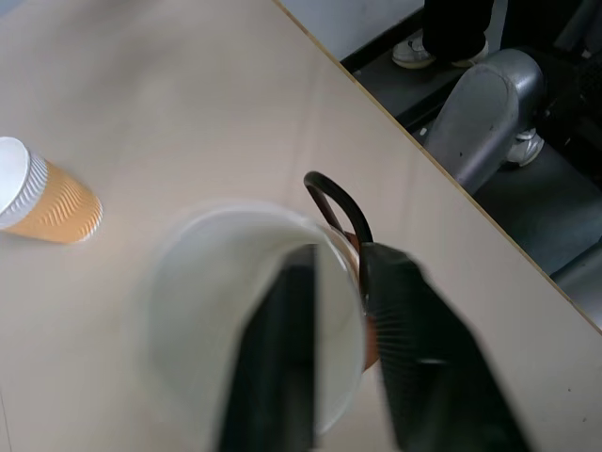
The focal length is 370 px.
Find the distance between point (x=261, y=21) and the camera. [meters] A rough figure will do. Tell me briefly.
0.36 metres.
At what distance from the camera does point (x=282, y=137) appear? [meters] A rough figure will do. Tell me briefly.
Maybe 0.31 metres.
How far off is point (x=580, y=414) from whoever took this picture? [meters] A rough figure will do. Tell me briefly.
It's 0.21 metres away.
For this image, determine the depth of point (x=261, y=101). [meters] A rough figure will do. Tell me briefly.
Approximately 0.33 metres.
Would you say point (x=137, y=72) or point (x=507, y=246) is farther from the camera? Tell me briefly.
Point (x=137, y=72), it's more distant.
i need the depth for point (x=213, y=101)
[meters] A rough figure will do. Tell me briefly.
Maybe 0.34 metres.
